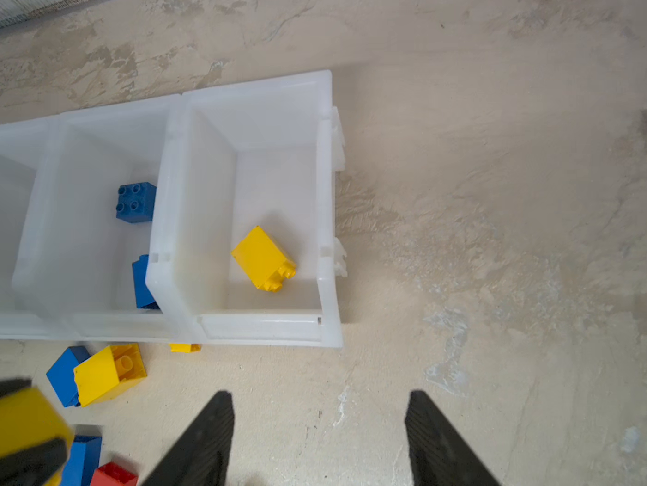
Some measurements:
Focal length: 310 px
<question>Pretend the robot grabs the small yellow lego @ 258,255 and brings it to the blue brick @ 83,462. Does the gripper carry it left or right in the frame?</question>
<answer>Left</answer>
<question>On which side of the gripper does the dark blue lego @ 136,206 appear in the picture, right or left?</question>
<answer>Left</answer>
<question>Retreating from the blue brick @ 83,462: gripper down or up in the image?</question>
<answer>Up</answer>
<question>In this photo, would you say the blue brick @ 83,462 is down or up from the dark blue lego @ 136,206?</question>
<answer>Down</answer>
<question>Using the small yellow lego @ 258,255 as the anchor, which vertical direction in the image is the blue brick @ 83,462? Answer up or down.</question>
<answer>Down</answer>
